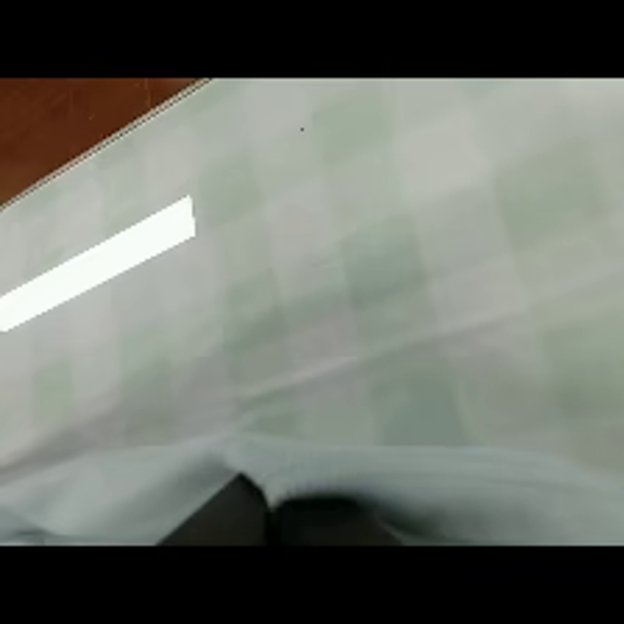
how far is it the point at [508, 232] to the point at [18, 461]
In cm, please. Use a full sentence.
The distance separating the point at [508, 232] and the point at [18, 461] is roughly 34.1 cm.
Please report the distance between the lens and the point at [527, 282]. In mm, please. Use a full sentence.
The point at [527, 282] is at a depth of 279 mm.
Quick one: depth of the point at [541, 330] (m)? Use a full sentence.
In camera coordinates, the point at [541, 330] has a depth of 0.273 m.
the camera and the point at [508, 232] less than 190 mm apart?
no
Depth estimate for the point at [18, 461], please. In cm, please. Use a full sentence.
Along the camera's viewing axis, the point at [18, 461] is 43.5 cm out.
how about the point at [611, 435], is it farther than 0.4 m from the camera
no
